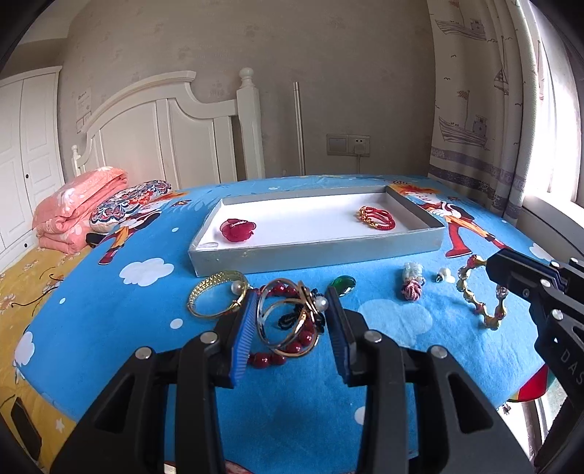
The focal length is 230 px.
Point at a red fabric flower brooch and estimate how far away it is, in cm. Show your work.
Position in the image: (234, 229)
Endpoints: (219, 228), (253, 233)
Apparent size = √((253 − 219)² + (233 − 228)²) = 34 px
True size ≈ 4.5 cm
Distance = focal length × true size / apparent size = 230 × 4.5 / 34 = 30.4 cm
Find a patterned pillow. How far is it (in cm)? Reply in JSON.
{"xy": [124, 203], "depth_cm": 62.1}
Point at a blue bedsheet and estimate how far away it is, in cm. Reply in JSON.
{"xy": [292, 417], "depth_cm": 10.2}
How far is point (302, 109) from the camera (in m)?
0.80
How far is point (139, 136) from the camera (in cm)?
89.7
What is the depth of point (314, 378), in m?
0.13
